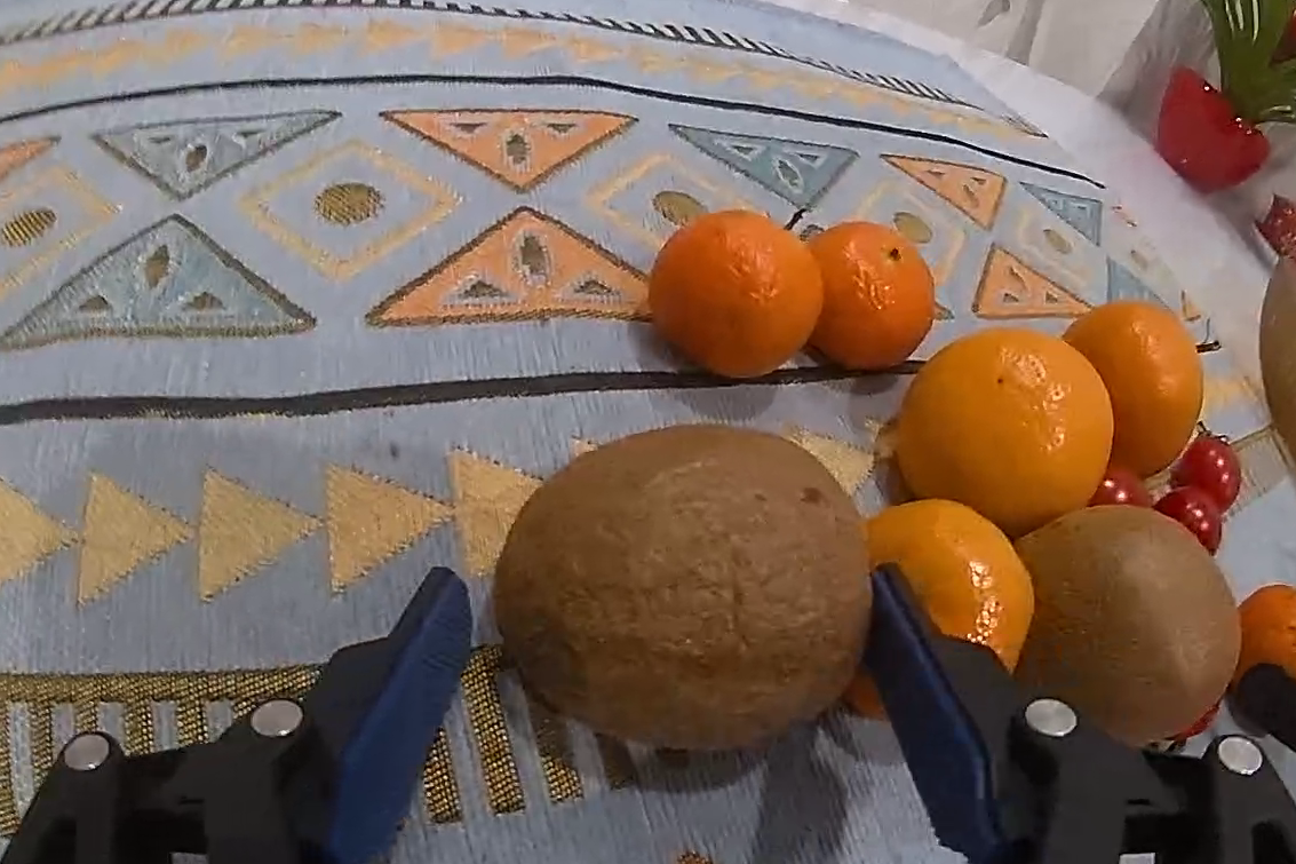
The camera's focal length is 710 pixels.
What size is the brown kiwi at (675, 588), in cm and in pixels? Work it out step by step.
Physical span ~ 6.0 cm
Edge pixels: (491, 588), (869, 588)
Apparent span = 869 - 491 = 378 px
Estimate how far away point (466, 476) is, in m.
0.14
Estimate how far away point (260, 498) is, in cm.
12.3
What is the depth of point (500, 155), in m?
0.21
